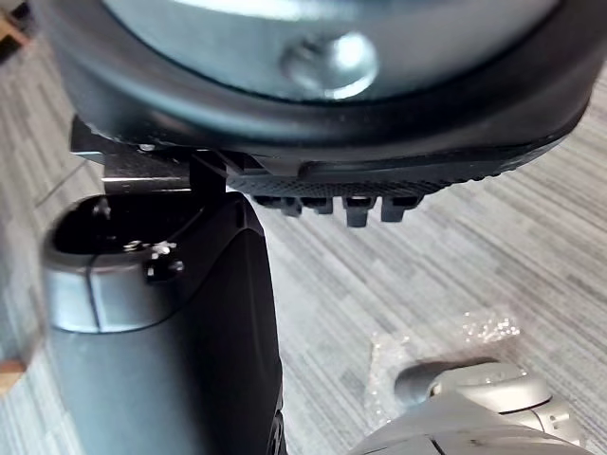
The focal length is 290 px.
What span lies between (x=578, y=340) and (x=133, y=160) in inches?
26.96

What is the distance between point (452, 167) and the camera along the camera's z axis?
2.75 inches

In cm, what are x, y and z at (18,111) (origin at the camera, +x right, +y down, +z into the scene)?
(-108.3, -44.7, 103.9)

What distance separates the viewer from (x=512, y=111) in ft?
0.181

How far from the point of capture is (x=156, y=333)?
50mm

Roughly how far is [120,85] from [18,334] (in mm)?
1237

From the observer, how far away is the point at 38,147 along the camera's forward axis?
3.222 ft

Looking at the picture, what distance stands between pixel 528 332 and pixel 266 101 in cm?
63.8

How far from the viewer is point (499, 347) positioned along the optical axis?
0.516 metres

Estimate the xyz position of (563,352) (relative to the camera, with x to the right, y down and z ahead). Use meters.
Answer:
(0.438, 0.208, 0.487)

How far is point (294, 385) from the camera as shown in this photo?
0.612 meters

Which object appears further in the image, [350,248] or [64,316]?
[350,248]

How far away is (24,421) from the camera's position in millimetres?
803

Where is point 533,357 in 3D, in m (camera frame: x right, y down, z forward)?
(0.392, 0.222, 0.498)

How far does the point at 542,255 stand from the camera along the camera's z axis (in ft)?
1.718

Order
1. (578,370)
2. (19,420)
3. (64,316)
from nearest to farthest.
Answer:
(64,316) < (578,370) < (19,420)

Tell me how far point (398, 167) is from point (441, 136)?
0.014m

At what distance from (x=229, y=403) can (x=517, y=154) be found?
0.287 feet

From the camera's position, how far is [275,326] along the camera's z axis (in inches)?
3.51

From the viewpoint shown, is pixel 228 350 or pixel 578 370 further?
pixel 578 370

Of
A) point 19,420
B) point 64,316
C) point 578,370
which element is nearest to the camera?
point 64,316

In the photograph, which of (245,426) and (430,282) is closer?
(245,426)

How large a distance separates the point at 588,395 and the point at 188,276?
2.270ft
